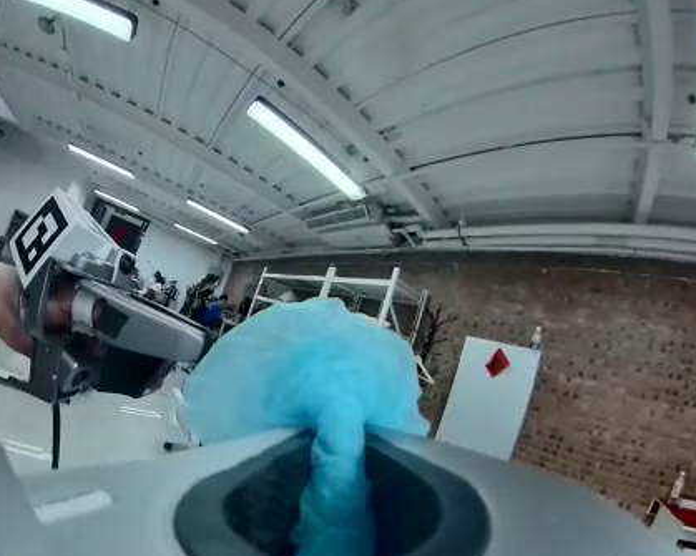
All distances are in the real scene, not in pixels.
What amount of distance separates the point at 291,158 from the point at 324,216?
0.903 meters

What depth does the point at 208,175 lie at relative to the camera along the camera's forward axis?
3.527m

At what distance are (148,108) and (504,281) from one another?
434.3 cm

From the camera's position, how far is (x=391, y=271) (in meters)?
3.310

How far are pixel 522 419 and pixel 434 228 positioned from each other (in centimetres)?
209.7

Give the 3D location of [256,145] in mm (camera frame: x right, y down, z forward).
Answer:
(-1023, -1520, 2599)

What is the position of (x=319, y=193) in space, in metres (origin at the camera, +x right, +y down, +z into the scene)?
(-0.375, -1.141, 3.288)

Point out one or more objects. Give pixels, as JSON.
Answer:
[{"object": "wad", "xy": [299, 360]}]

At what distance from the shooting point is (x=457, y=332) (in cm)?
238.2

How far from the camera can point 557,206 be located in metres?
1.931

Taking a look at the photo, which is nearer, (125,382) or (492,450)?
(125,382)

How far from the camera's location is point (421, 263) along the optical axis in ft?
9.924

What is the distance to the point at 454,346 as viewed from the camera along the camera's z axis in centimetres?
235.6

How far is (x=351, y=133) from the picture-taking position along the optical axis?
1857 millimetres

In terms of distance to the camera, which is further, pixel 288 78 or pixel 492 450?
pixel 288 78

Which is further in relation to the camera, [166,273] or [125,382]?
[166,273]

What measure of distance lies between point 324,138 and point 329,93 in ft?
1.975

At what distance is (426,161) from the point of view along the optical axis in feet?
7.042
